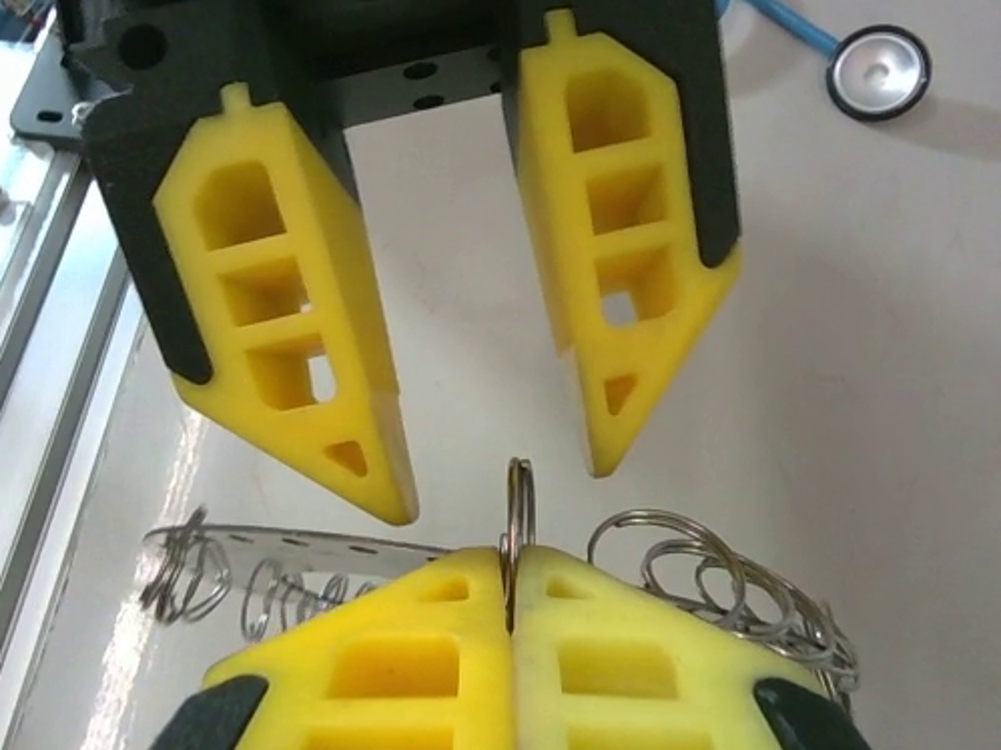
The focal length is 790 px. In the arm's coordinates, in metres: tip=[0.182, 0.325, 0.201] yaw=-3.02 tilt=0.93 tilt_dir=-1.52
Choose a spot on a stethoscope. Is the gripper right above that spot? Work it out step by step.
Stethoscope: at (879, 67)
Spot straight below the gripper: (448, 657)
Offset right in the image ≈ 0.194 m
Offset up in the image ≈ 0.257 m
Image right, in the arm's axes = (cos(yaw), sin(yaw)) = (cos(-3.02), sin(-3.02)) = (-0.993, -0.121)
Image up, in the arm's axes = (-sin(yaw), cos(yaw)) = (0.121, -0.993)
Move = offset right × image right + offset up × image up = 0.194 × (-0.993, -0.121) + 0.257 × (0.121, -0.993) = (-0.162, -0.279) m
Target = tip + move = (0.182, 0.325) + (-0.162, -0.279) = (0.020, 0.046) m
Length of the move = √((-0.162)² + (-0.279)²) = 0.323 m
Lined up (within 0.02 m)? 0.323 ≥ 0.02, so no
